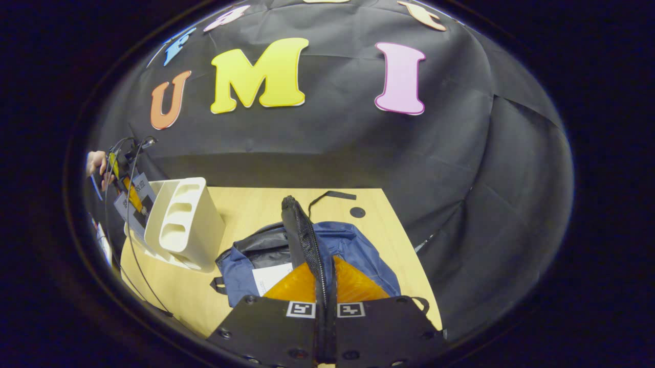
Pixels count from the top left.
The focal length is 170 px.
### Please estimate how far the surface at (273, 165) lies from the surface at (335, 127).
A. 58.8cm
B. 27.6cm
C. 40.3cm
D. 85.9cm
B

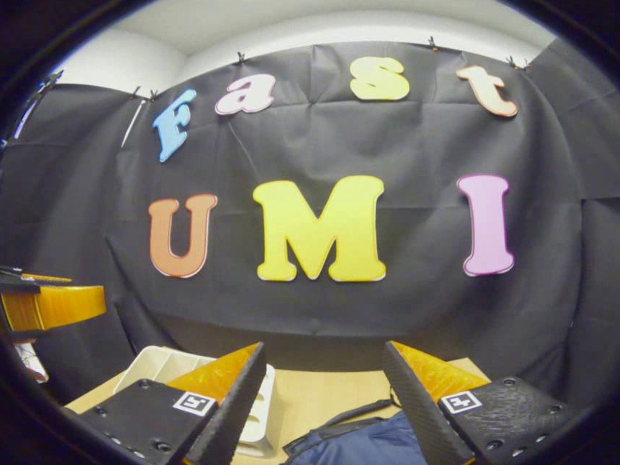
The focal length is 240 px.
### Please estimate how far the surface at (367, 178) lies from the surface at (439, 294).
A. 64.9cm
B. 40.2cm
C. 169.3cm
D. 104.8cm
B

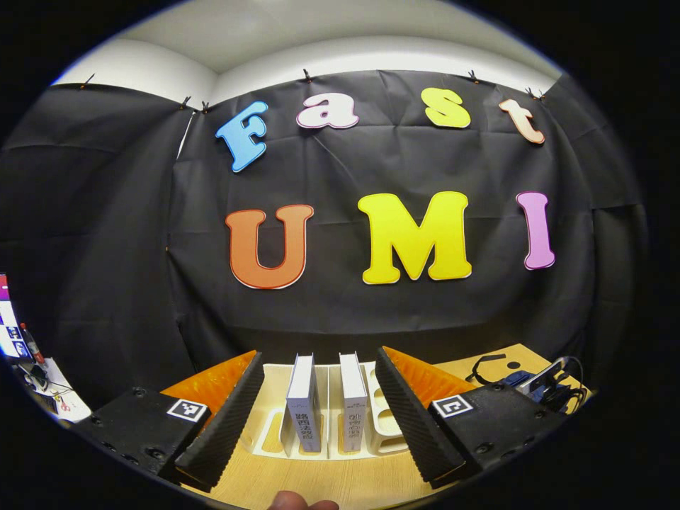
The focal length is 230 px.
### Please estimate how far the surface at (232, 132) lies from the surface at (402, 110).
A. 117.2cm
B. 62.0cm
B

